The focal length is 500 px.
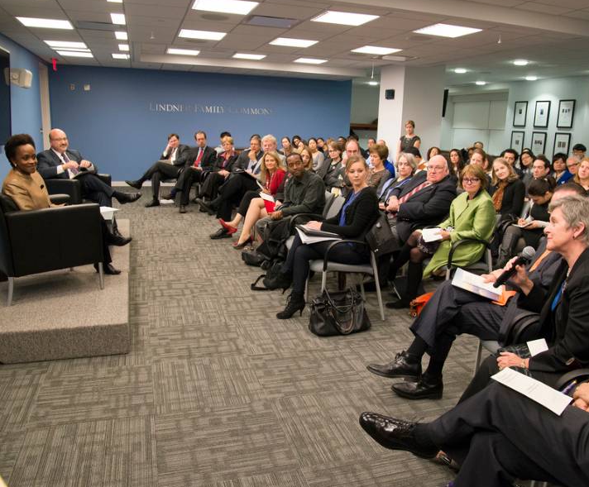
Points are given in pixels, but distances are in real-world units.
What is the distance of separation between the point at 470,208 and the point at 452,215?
241 millimetres

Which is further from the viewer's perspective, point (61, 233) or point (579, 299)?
point (61, 233)

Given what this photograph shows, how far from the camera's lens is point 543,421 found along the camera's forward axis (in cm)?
165

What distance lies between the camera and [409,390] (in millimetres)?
2794

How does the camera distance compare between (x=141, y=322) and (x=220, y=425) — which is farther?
(x=141, y=322)

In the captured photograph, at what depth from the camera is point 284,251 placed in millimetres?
4684

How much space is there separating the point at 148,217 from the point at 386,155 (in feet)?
12.9

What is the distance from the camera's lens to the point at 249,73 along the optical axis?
1311cm

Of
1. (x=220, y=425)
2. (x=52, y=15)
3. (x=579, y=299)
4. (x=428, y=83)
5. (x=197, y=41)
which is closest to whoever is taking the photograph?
(x=579, y=299)

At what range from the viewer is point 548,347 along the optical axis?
2166 millimetres

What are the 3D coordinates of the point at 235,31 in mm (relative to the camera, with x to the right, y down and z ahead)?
(-890, -3197, 7478)

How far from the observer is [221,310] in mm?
4097

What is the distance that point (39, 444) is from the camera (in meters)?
2.34

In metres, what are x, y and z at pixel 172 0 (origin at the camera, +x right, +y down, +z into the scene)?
(-1.38, -2.74, 5.60)

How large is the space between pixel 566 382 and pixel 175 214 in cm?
718

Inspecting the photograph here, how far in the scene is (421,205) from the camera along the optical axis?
175 inches

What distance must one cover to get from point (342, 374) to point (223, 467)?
1.07 meters

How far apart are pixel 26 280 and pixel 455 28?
237 inches

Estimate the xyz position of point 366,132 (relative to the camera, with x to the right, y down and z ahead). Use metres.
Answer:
(2.71, -4.20, 18.90)

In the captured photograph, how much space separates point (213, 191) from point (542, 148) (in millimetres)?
10193

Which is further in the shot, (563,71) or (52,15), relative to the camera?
(563,71)

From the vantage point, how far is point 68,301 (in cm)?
352

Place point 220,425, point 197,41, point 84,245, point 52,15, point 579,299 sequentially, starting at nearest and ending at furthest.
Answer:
point 579,299 < point 220,425 < point 84,245 < point 52,15 < point 197,41
